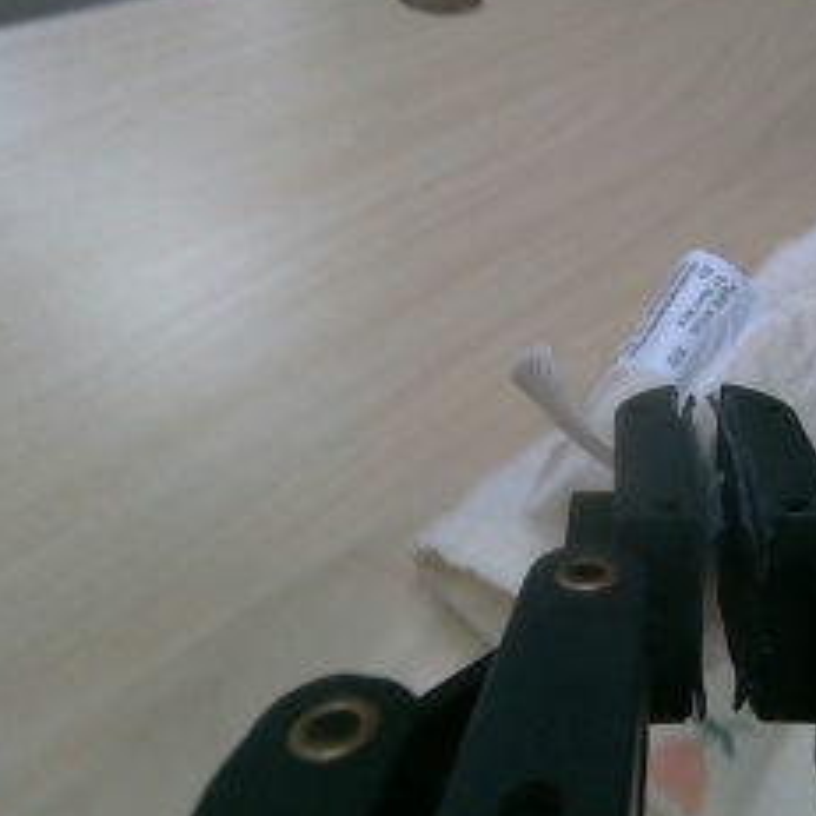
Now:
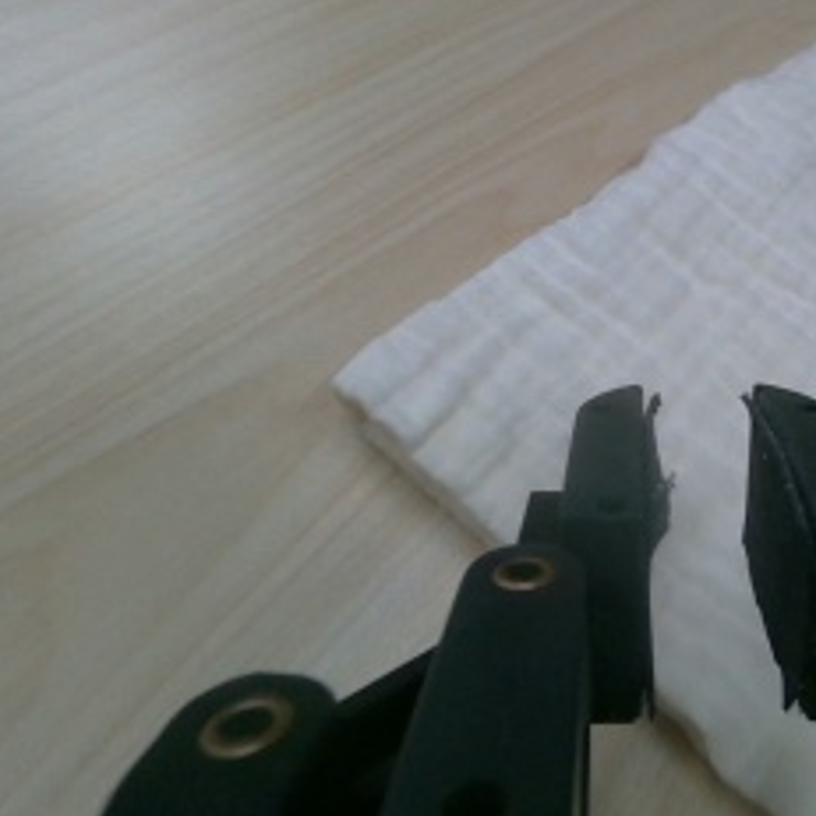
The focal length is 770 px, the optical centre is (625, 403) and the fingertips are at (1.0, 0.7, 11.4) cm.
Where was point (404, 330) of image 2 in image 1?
[470, 499]
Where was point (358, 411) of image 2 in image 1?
[436, 564]
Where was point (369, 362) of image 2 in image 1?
[443, 523]
